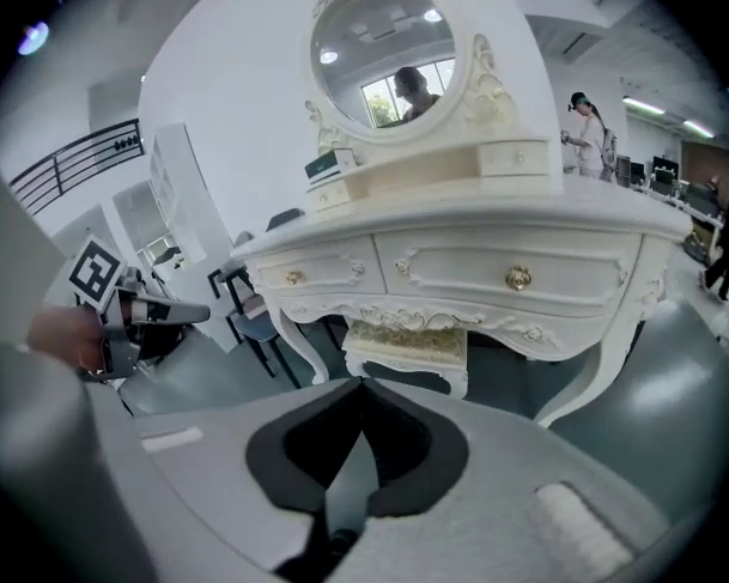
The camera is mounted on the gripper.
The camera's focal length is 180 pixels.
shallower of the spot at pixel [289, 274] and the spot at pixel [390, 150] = The spot at pixel [289, 274].
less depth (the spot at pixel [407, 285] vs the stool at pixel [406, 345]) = The spot at pixel [407, 285].
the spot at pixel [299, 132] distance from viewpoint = 55.5 centimetres.
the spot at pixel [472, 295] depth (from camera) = 24.2 centimetres.
